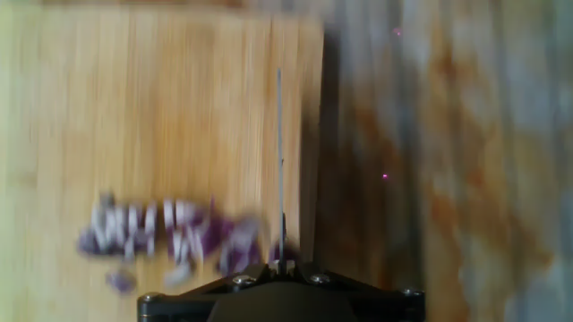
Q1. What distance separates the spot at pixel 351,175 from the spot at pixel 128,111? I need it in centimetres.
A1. 16.9 cm

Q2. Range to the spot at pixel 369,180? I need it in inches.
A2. 12.2 in

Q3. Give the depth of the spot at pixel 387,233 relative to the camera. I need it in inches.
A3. 12.2 in

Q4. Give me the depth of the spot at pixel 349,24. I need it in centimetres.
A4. 30.7 cm

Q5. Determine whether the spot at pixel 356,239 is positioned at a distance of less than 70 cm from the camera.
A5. yes

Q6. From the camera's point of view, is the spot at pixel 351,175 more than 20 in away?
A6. no

